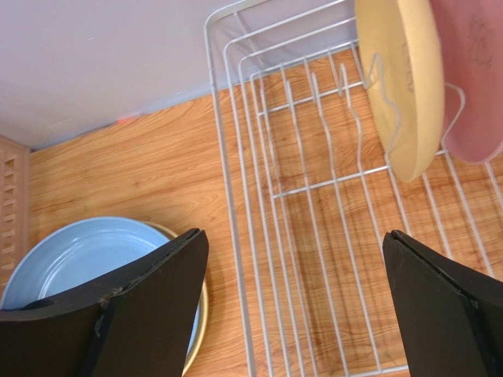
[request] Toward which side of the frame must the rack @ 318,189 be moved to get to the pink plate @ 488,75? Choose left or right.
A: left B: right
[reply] B
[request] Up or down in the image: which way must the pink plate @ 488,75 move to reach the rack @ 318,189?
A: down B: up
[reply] A
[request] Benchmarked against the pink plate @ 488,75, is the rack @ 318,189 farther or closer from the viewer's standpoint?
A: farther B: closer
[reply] A
